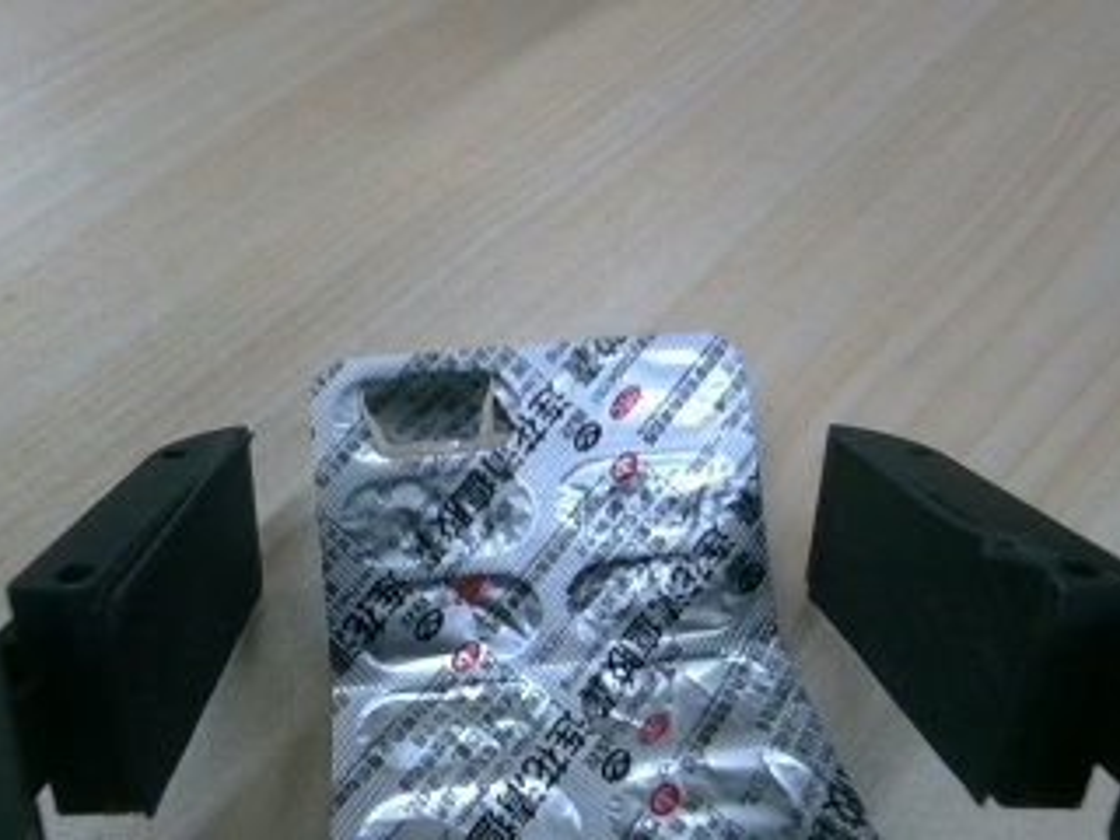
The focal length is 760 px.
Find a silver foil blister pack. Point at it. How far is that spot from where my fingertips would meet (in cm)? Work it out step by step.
Where the fingertips would meet: at (544, 470), depth: about 11.4 cm
Silver foil blister pack: at (551, 596), depth: about 9.4 cm
Forward = object depth - fingertip depth = 9.4 - 11.4 = -2.0 cm
Right of the fingertips: about -0.1 cm
Down from the fingertips: about 1.4 cm
Total distance = sqrt(forward^2 + right^2 + down^2) = sqrt((-2.0)^2 + (-0.1)^2 + 1.4^2) = 2.4 cm
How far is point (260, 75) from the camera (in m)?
0.147
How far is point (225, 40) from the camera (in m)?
0.151
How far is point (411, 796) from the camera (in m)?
0.084
